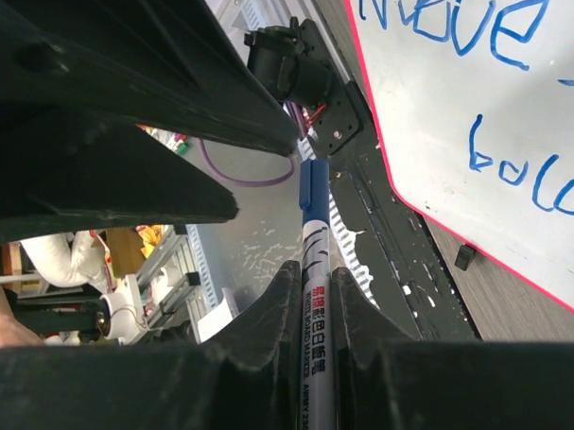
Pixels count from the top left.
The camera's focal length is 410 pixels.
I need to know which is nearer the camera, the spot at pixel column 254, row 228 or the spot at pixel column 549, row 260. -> The spot at pixel column 549, row 260.
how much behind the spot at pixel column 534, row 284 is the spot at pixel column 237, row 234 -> 40.9cm.
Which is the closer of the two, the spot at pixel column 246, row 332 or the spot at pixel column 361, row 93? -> The spot at pixel column 246, row 332.
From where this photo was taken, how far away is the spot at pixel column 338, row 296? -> 10.8cm.
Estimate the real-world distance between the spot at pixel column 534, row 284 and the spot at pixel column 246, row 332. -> 33.8cm.
